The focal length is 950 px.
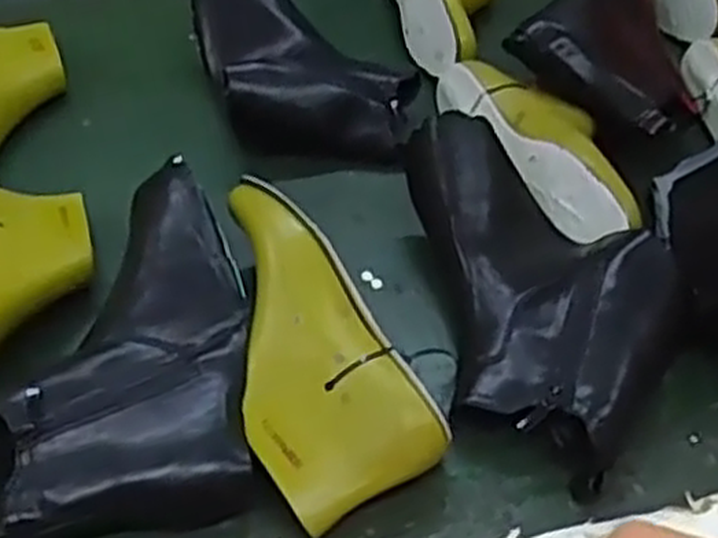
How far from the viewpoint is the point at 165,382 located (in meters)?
0.565

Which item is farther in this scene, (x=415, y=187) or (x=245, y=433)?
(x=415, y=187)

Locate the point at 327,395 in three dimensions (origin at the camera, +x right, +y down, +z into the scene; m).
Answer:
(-0.019, 0.075, 0.556)

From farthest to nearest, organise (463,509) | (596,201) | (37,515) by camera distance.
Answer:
(596,201) → (463,509) → (37,515)

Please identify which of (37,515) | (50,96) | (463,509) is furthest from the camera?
(50,96)

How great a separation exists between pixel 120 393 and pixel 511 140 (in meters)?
0.349

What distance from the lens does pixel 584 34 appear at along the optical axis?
826 mm

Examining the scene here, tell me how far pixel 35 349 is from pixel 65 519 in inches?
5.98

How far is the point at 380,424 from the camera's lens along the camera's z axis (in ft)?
1.779

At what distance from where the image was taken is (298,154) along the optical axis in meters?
0.784

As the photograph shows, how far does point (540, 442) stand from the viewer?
0.580 m

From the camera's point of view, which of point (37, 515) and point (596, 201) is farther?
point (596, 201)

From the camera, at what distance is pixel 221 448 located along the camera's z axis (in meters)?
0.542

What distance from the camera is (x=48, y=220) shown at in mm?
679

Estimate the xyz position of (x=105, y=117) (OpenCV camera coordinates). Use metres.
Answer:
(-0.225, -0.135, 0.833)

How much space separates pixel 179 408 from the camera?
552 millimetres

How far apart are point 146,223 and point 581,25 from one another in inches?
16.78

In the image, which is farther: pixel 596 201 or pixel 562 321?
pixel 596 201

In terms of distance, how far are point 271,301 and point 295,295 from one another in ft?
0.055

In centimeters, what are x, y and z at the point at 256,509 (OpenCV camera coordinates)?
(-6.0, 13.9, 54.6)

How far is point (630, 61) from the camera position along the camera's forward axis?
2.677 feet

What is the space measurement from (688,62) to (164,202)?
0.506 m

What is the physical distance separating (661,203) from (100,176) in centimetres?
44.5
